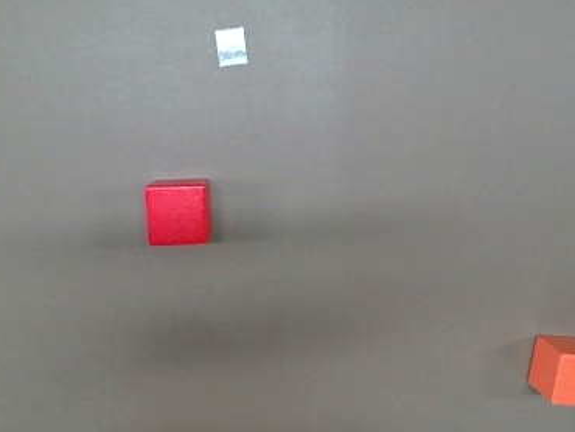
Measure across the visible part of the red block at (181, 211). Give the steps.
Physical span ≈ 5.6 cm
Endpoints: (144, 214), (212, 210)
Span in the image = √((212 − 144)² + (214 − 210)²) = 68 px
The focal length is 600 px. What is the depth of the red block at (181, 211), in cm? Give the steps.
Depth = focal length × physical span ÷ span in the image = 600 × 5.6 ÷ 68 = 49.4 cm
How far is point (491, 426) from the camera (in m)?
0.598
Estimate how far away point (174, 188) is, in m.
0.488
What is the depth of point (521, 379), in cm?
58.7
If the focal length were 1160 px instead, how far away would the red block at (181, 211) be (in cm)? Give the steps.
Depth = focal length × physical span ÷ span in the image = 1160 × 5.6 ÷ 68 = 95.5 cm
